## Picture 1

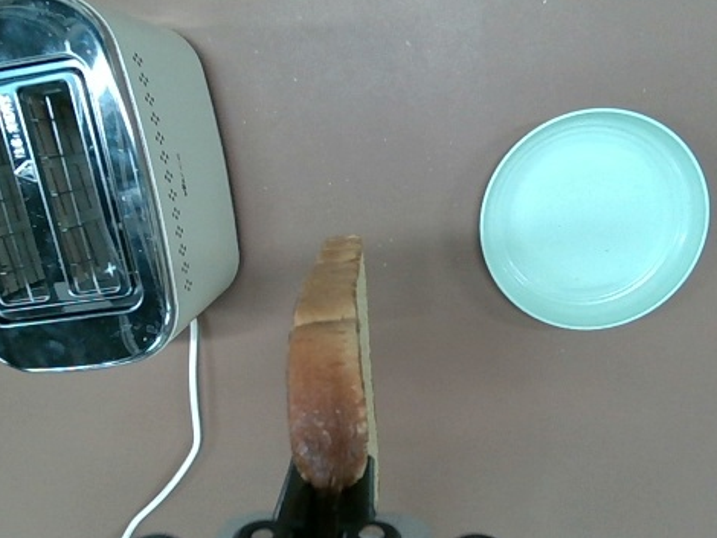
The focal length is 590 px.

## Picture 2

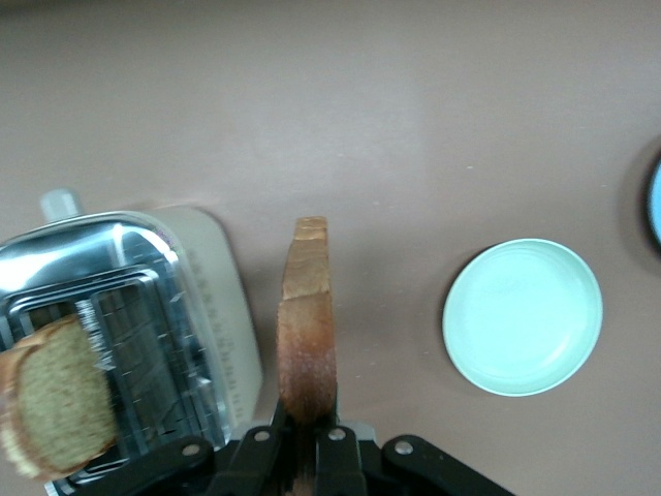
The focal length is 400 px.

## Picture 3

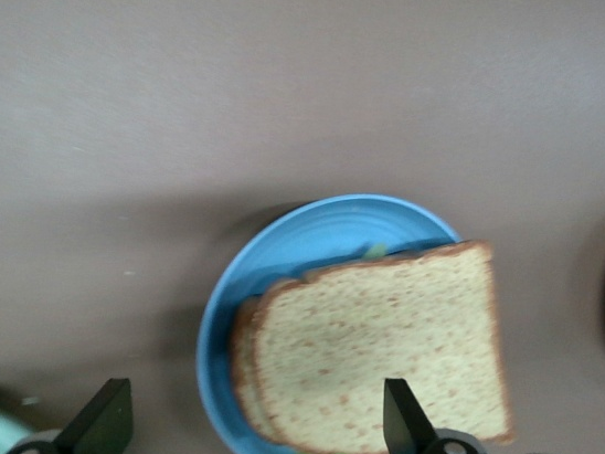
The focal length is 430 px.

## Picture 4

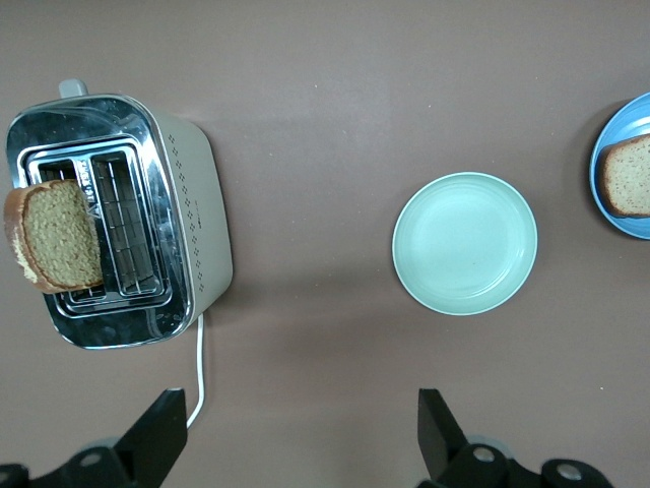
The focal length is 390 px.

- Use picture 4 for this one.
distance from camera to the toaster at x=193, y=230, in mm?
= 417
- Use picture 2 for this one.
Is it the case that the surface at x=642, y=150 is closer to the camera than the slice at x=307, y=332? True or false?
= False
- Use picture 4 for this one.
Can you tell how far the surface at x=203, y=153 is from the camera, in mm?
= 491
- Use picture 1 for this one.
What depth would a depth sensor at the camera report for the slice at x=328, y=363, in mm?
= 137
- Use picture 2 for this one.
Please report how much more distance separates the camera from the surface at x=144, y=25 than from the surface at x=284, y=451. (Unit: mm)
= 316
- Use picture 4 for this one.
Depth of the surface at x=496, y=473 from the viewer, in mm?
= 96
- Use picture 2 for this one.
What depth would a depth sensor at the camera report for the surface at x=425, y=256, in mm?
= 491
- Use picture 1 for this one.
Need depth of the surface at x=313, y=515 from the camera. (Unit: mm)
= 139
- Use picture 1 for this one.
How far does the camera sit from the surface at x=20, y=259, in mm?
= 414
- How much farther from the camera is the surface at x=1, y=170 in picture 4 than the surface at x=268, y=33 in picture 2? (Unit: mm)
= 106
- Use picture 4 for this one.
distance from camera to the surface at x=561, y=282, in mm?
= 566
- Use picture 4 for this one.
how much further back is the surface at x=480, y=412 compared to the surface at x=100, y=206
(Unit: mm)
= 224
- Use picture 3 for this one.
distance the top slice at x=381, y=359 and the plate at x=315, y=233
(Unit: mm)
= 85
